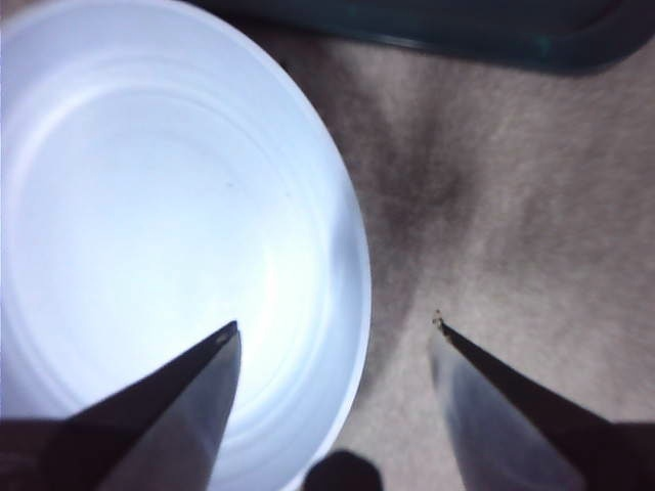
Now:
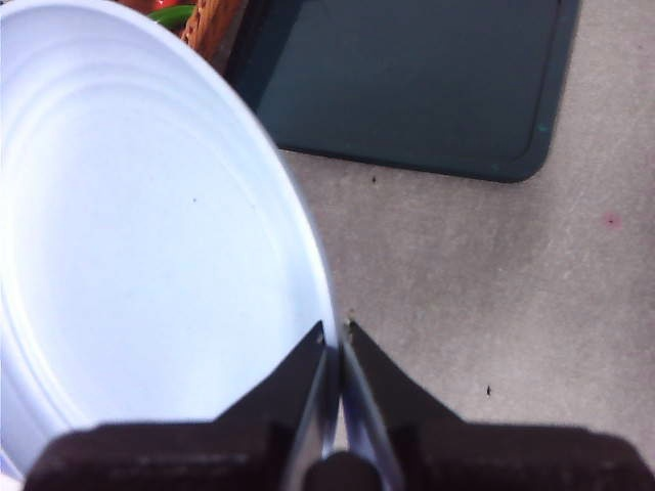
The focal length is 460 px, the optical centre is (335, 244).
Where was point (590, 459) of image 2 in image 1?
on the gripper
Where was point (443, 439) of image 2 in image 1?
on the gripper
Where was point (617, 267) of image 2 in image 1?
out of view
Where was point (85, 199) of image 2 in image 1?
out of view
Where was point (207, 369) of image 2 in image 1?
out of view
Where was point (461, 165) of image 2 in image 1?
[464, 31]
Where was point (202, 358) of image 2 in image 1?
out of view
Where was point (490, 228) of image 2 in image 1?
[518, 181]
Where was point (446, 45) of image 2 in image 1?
out of view
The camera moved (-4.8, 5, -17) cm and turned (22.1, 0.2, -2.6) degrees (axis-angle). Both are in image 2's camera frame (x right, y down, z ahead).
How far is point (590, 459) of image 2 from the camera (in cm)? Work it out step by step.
Match in image 1: it moves with the camera, so can't triangulate
Depth by eye ~ 5.3 cm
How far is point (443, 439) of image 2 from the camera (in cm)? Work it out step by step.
Match in image 1: it moves with the camera, so can't triangulate
Depth by eye ~ 5.6 cm
